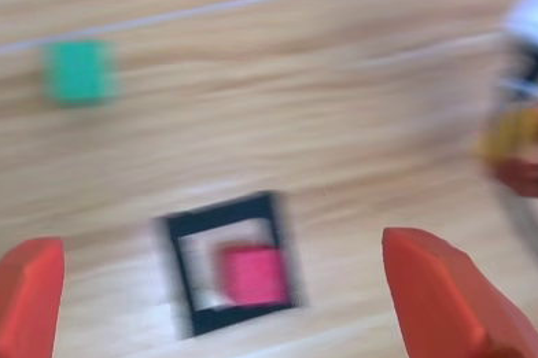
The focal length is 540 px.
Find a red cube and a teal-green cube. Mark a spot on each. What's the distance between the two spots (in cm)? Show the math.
Red cube: at (251, 269), depth ≈ 42.9 cm
Teal-green cube: at (80, 80), depth ≈ 37.6 cm
Offset across the image ≈ 18.5 cm
Depth offset = 42.9 - 37.6 = 5.3 cm
Total distance = sqrt(offset across the image^2 + depth offset^2) = sqrt(18.5^2 + 5.3^2) = 19.2 cm
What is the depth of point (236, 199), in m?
0.44
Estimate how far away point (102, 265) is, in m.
0.43
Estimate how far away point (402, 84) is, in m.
0.45
